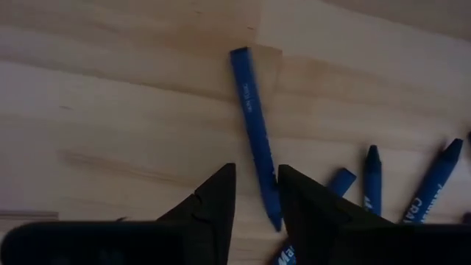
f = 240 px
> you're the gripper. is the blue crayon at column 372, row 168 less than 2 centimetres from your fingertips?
no
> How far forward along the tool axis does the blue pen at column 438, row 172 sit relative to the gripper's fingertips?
Along where the gripper points, the separation between its tips and the blue pen at column 438, row 172 is 1.4 centimetres.
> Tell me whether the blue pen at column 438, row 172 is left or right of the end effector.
To bring the tool in line with the blue pen at column 438, row 172, nudge it right.
